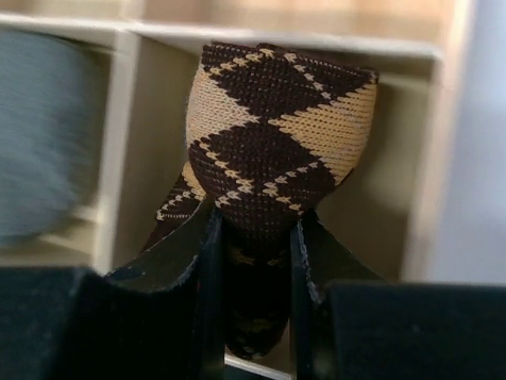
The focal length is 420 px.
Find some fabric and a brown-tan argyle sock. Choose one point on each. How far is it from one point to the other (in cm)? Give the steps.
Fabric: pixel (27, 162), depth ≈ 17.5 cm
Brown-tan argyle sock: pixel (280, 115), depth ≈ 10.7 cm
Offset across the image ≈ 10.9 cm
Depth offset = 17.5 - 10.7 = 6.8 cm
Straight-line distance = sqrt(offset across the image^2 + depth offset^2) = sqrt(10.9^2 + 6.8^2) = 12.8 cm
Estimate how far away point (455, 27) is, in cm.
11.4
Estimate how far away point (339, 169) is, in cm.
11.3
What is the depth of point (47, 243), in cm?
21.3
